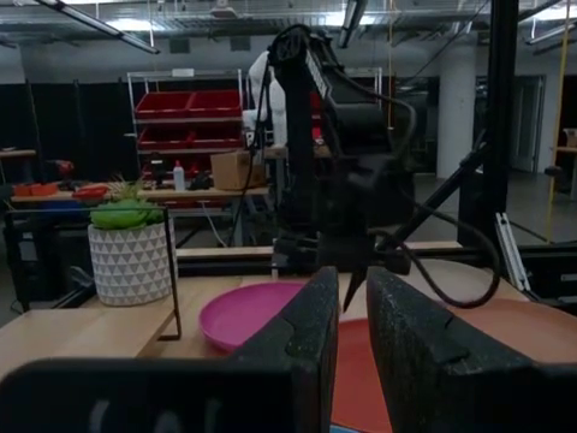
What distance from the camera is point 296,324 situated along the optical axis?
71mm

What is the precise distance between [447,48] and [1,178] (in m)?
4.961

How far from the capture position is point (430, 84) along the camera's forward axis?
475.8 centimetres

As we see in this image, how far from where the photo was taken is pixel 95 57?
470.5cm

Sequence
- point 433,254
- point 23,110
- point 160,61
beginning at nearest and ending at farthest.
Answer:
1. point 433,254
2. point 23,110
3. point 160,61

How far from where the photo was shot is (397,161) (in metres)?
0.425

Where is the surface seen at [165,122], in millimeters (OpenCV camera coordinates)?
(-1076, -831, 3536)

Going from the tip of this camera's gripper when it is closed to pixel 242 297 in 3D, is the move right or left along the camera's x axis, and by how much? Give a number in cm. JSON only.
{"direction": "left", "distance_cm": 8.9}

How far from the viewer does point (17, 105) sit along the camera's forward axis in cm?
397.9

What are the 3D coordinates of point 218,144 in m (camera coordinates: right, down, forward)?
(-0.599, -0.618, 3.436)

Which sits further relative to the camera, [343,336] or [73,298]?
[73,298]

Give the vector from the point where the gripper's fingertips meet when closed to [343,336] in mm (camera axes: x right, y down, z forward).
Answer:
(49, 130, 374)

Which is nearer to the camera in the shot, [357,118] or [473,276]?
[357,118]

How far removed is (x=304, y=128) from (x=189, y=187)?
2.302 metres

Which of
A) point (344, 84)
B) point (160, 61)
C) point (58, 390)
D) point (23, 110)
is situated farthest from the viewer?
point (160, 61)

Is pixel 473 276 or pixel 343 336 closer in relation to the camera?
pixel 343 336

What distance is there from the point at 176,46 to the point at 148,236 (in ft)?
15.363

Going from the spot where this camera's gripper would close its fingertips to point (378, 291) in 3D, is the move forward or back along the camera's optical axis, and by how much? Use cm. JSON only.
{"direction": "back", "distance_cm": 1.9}

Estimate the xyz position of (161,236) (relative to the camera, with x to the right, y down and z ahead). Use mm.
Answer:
(-199, 32, 635)

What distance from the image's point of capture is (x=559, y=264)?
2.153ft

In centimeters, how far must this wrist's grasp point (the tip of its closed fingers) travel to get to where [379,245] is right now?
39.8

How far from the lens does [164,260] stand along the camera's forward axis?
0.642 metres

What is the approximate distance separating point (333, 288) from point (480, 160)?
701 mm

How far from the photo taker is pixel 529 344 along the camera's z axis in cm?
44.4

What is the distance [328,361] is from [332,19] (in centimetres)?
524.0

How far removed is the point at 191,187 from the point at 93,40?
9.993 ft

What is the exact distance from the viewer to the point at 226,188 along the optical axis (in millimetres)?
2614
